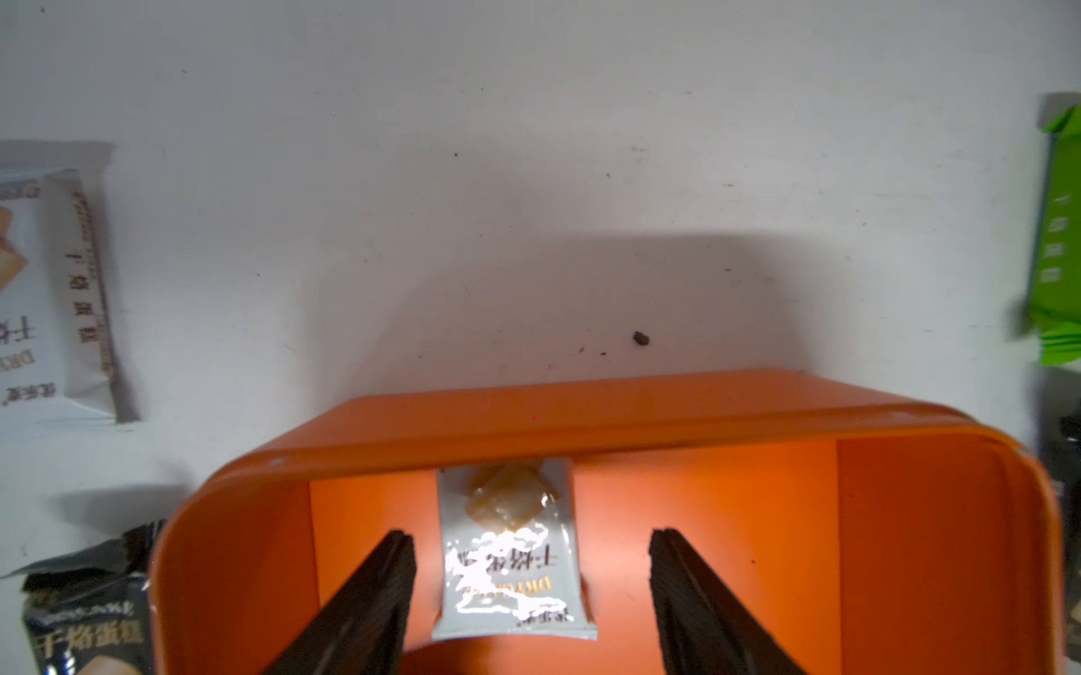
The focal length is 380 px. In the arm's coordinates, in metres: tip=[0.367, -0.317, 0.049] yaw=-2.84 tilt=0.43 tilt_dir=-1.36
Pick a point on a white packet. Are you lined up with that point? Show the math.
White packet: pixel (512, 580)
Going straight down, the gripper lands at: (532, 500)
Offset right in the picture ≈ -0.006 m
Offset up in the picture ≈ -0.026 m
Picture right, in the arm's axes = (cos(yaw), sin(yaw)) = (cos(-2.84), sin(-2.84)) = (-0.955, -0.297)
Picture up, in the arm's axes = (-sin(yaw), cos(yaw)) = (0.297, -0.955)
Move = offset right × picture right + offset up × picture up = -0.006 × (-0.955, -0.297) + (-0.026) × (0.297, -0.955) = (-0.002, 0.027) m
Goal = tip + move = (0.367, -0.317) + (-0.002, 0.027) = (0.365, -0.290) m
Distance to move = √((-0.002)² + 0.027²) = 0.027 m
Lined up (within 0.02 m)? 0.027 ≥ 0.02, so no
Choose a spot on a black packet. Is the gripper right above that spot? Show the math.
Black packet: pixel (92, 640)
Going straight down, the gripper lands at: (532, 500)
Offset right in the picture ≈ -0.136 m
Offset up in the picture ≈ -0.041 m
Picture right, in the arm's axes = (cos(yaw), sin(yaw)) = (cos(-2.84), sin(-2.84)) = (-0.955, -0.297)
Picture up, in the arm's axes = (-sin(yaw), cos(yaw)) = (0.297, -0.955)
Move = offset right × picture right + offset up × picture up = -0.136 × (-0.955, -0.297) + (-0.041) × (0.297, -0.955) = (0.118, 0.080) m
Goal = tip + move = (0.367, -0.317) + (0.118, 0.080) = (0.485, -0.237) m
Distance to move = √(0.118² + 0.080²) = 0.143 m
Lined up (within 0.02 m)? 0.143 ≥ 0.02, so no
